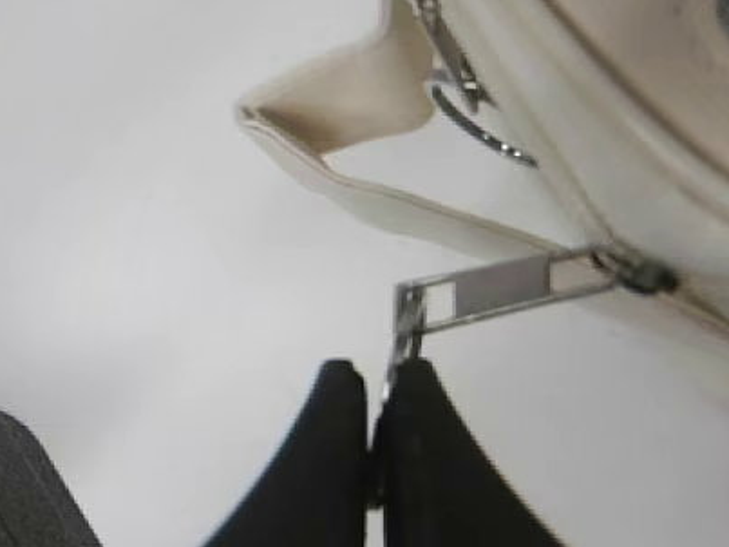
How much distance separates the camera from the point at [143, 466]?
0.273 meters.

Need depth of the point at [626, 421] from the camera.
0.219 meters.

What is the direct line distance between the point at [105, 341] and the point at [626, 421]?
0.164 meters.

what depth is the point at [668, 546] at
0.208 meters.

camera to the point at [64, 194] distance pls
0.310 meters.

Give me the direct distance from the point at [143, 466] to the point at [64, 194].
0.100 meters.

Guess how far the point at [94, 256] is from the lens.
0.299 meters.

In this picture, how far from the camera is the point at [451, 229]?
0.243 meters.

